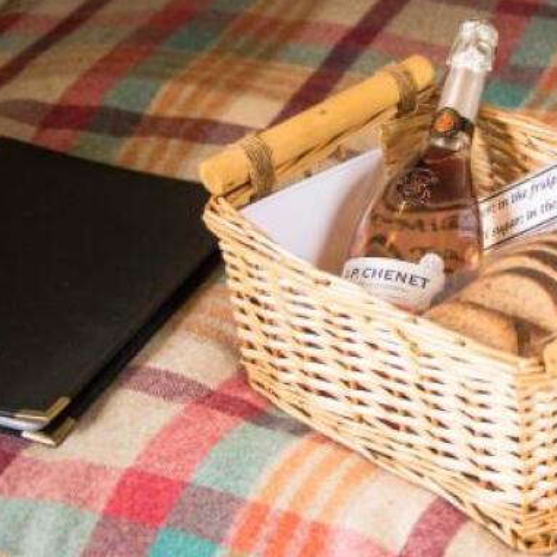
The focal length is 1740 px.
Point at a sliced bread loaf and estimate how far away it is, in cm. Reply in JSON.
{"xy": [522, 297], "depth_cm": 120.1}
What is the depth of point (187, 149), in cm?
162.1
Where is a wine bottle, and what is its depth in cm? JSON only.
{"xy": [432, 195], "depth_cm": 134.1}
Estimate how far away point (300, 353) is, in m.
1.272
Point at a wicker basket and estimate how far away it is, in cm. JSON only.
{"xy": [477, 386], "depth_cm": 113.4}
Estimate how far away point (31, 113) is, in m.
1.674
